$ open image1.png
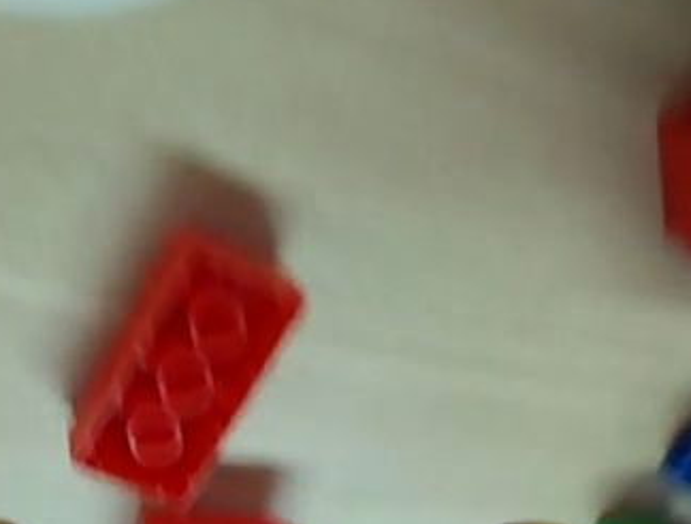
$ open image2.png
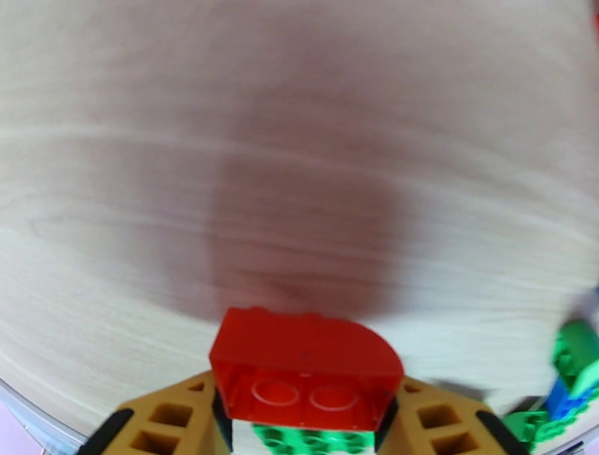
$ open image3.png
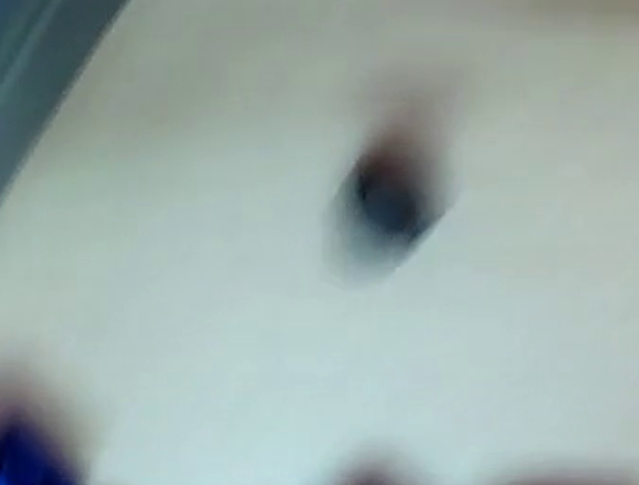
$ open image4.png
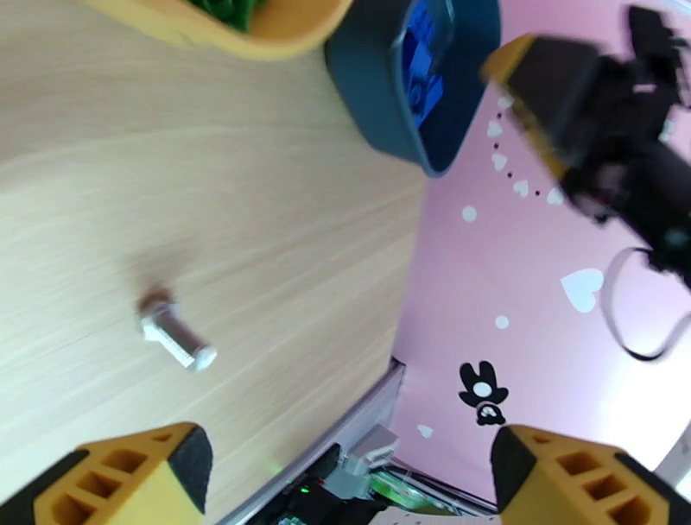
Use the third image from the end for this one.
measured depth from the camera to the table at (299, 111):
3 in
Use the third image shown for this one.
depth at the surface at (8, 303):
8 in
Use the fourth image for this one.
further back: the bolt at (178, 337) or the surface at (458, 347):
the surface at (458, 347)
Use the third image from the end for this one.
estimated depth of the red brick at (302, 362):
3 in
